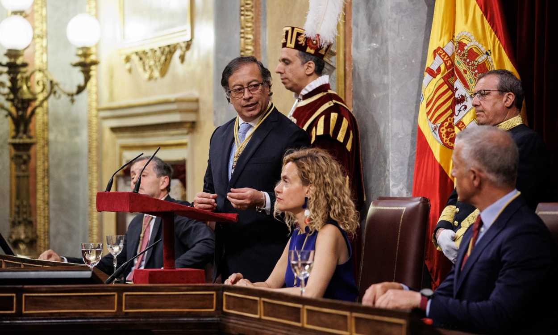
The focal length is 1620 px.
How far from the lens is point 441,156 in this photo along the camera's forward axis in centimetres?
817

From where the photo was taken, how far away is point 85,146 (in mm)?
15664

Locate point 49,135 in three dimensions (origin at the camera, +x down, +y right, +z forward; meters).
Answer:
(-0.31, -2.21, 15.70)

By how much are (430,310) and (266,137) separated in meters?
2.61

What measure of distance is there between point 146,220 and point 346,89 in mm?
1394

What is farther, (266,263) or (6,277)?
(266,263)

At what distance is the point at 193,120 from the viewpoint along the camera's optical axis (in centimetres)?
1287

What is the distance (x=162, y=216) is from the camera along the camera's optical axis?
579 cm

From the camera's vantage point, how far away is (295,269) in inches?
195

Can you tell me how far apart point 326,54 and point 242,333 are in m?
4.28

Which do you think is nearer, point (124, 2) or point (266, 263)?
point (266, 263)

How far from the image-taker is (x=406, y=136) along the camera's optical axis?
8.74m

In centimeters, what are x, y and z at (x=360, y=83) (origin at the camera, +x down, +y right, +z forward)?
(-47, 46, 915)

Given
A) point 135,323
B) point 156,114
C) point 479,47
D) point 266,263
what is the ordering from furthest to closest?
point 156,114 → point 479,47 → point 266,263 → point 135,323

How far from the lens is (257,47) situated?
11.0m

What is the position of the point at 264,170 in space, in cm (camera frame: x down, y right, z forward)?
(1, -6, 670)

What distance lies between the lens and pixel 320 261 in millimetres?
5555

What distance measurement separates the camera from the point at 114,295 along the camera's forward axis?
5109 millimetres

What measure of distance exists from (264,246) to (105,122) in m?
8.67

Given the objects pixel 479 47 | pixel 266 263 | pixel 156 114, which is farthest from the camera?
pixel 156 114

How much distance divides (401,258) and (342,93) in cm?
311

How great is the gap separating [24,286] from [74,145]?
421 inches

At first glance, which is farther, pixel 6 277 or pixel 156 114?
pixel 156 114
